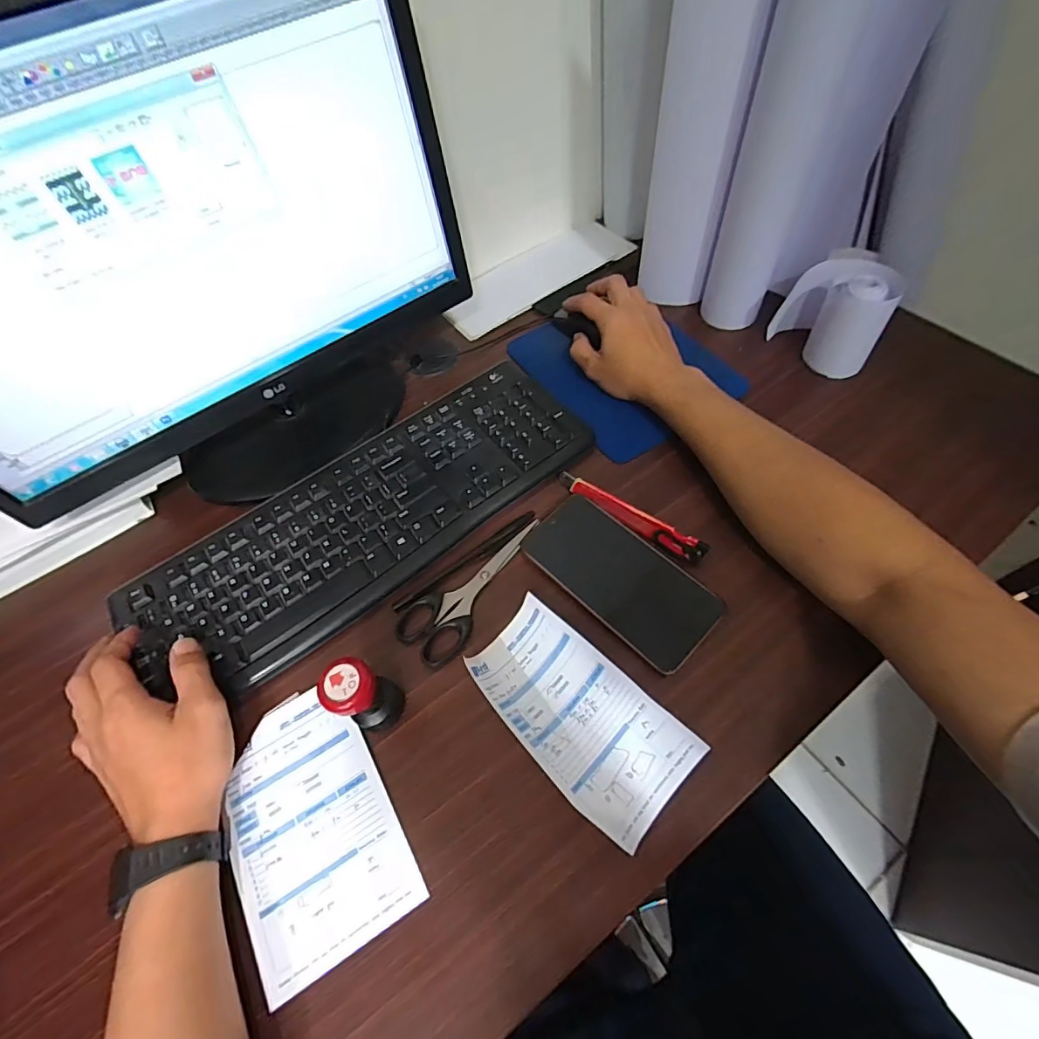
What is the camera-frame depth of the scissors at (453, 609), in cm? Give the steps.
Edge pixels: (395, 628), (538, 523)
True span parallel to the image plane ≈ 15.1 cm
Span in the image = √((538 − 395)² + (628 − 523)²) = 177 px
Focal length ≈ 500 px
Depth = focal length × true span / span in the image = 500 × 15.1 / 177 = 42.7 cm
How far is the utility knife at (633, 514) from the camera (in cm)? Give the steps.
Edge pixels: (560, 480), (705, 555)
True span parallel to the image plane ≈ 14.3 cm
Span in the image = √((705 − 560)² + (555 − 480)²) = 163 px
Depth = focal length × true span / span in the image = 500 × 14.3 / 163 = 43.9 cm
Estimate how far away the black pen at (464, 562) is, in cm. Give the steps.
Edge pixels: (397, 613), (535, 514)
True span parallel to the image plane ≈ 14.8 cm
Span in the image = √((535 − 397)² + (613 − 514)²) = 170 px
Depth = focal length × true span / span in the image = 500 × 14.8 / 170 = 43.5 cm
